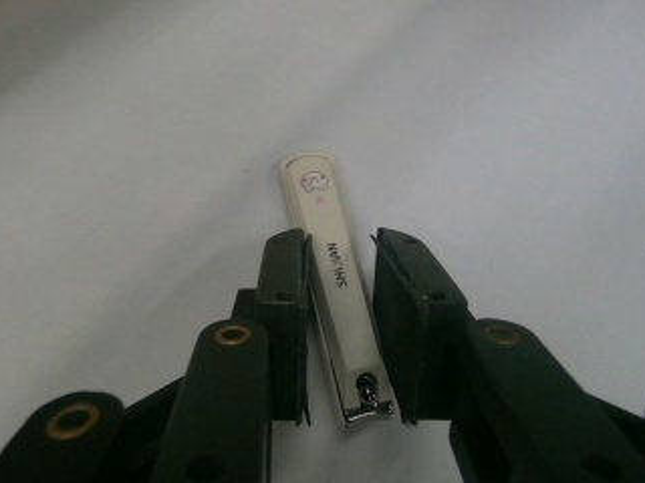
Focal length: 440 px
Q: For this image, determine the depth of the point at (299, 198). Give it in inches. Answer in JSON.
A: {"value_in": 4.2}
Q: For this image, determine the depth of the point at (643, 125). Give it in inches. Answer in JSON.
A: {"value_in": 5.5}
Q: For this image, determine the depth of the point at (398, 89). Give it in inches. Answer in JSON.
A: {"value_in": 5.5}
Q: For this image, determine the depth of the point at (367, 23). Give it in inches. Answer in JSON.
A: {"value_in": 5.9}
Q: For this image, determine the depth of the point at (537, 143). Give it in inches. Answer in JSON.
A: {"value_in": 5.3}
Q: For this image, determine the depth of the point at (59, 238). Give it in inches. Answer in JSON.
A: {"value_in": 4.5}
